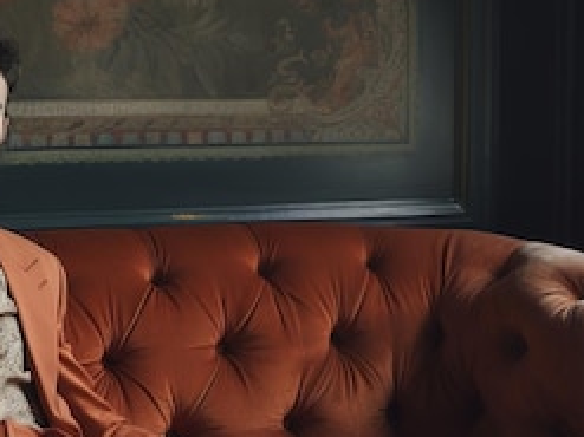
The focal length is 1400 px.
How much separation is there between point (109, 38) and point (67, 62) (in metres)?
0.09

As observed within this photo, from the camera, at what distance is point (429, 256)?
8.03ft

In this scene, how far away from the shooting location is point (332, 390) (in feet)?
7.58

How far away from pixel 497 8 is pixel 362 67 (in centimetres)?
34

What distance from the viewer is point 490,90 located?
2848 millimetres

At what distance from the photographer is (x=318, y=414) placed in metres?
2.30

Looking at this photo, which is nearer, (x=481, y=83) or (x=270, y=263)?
(x=270, y=263)

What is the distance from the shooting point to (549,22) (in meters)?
2.90

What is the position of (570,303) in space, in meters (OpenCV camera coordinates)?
(0.43, 0.13, 2.23)

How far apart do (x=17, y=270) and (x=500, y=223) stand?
4.09 feet

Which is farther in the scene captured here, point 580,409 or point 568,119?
point 568,119

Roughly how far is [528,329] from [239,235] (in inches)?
19.9

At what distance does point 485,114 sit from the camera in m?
2.84

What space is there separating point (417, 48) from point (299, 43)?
0.26m

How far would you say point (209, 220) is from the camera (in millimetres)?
2545

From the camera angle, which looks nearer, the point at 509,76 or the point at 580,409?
the point at 580,409

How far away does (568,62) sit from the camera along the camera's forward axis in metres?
2.89

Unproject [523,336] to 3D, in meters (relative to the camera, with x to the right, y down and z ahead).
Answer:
(0.36, 0.19, 2.25)

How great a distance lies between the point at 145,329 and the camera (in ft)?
7.29

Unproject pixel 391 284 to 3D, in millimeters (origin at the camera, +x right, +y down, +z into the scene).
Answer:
(168, 113, 2417)

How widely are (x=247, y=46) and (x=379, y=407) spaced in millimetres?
712
